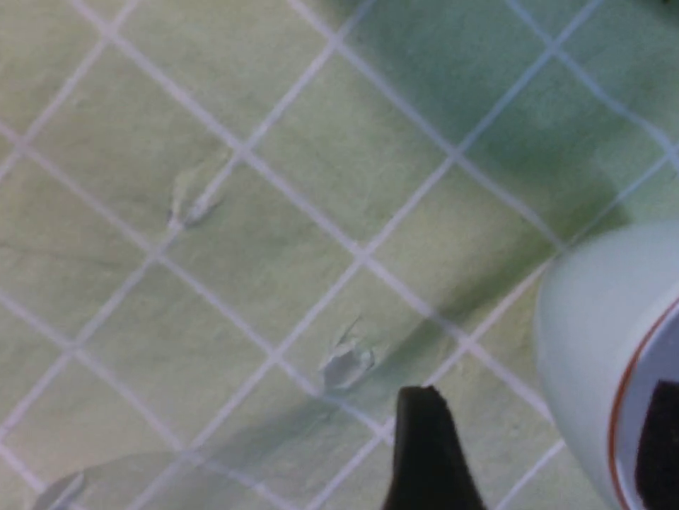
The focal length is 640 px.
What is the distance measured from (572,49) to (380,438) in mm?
132

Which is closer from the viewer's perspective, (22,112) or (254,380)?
(22,112)

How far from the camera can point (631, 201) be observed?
0.200 metres

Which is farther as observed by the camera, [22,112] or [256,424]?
[256,424]

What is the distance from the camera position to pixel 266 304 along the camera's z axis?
197 millimetres

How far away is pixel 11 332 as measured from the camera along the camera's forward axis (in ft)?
0.633

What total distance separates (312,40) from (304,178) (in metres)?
0.039

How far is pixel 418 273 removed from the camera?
19.9cm

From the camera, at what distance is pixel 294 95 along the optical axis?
0.187 metres

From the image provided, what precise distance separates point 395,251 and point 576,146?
0.062 metres

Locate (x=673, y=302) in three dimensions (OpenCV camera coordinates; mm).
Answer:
(68, 10, 134)

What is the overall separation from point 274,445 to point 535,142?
124mm

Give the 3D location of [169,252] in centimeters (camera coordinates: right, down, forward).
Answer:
(-5.1, -0.1, 19.2)

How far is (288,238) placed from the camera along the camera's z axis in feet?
0.637

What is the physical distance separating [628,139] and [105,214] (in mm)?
157

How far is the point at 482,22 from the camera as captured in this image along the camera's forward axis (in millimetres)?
187

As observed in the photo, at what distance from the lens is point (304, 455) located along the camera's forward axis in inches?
8.21

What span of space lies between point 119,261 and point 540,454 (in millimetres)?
149

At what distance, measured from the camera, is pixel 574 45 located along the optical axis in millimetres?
190

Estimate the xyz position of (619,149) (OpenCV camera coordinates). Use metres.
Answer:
(0.083, -0.031, 0.196)
